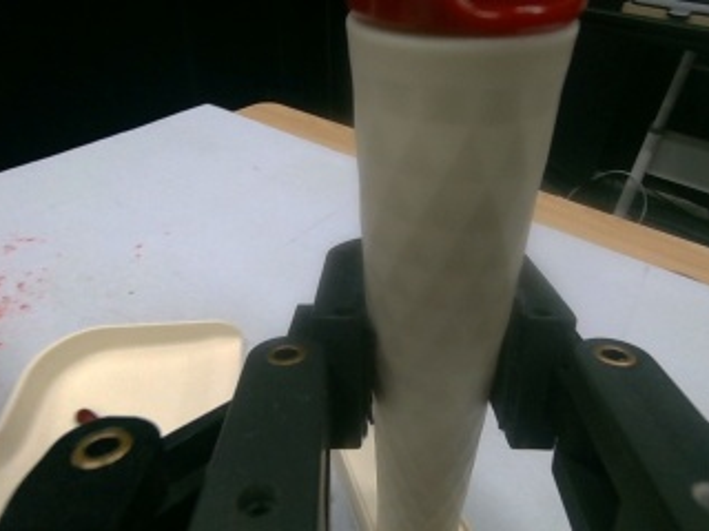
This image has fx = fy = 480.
proximity winner pixel (27, 147) vs pixel (91, 390): Pixel (91, 390)
pixel (333, 302) depth: 82 mm
nearer item, pixel (222, 60) vs pixel (477, 330): Pixel (477, 330)
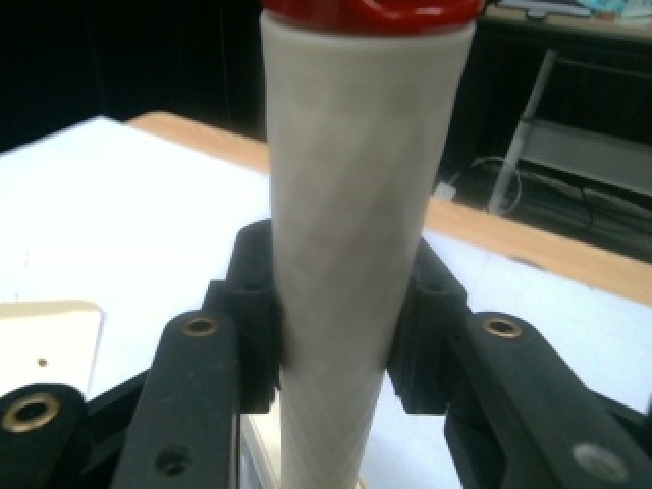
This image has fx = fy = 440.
proximity winner pixel (443, 239) vs pixel (410, 400): Pixel (410, 400)
pixel (70, 296) depth: 315 mm
nearer item, pixel (583, 155) vs pixel (43, 296): Pixel (43, 296)
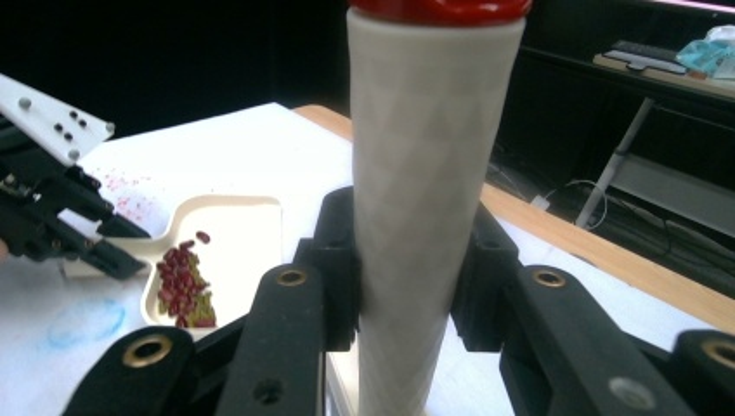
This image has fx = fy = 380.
proximity winner pixel (403, 354) vs pixel (321, 65): Pixel (403, 354)
pixel (321, 113) depth: 709 mm
nearer item, pixel (240, 285) vs pixel (427, 186): Pixel (427, 186)
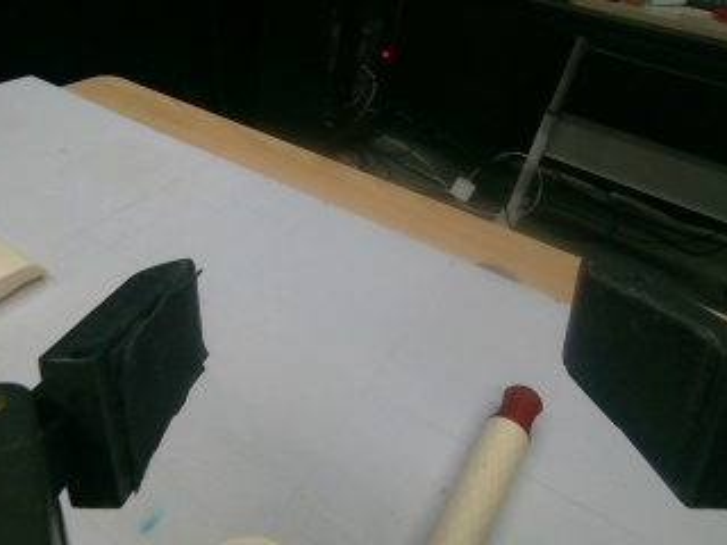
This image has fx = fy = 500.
proximity winner pixel (301, 225) vs pixel (694, 164): Pixel (301, 225)
pixel (416, 225) depth: 448 mm
nearer item, pixel (687, 375) vs pixel (491, 298): Pixel (687, 375)
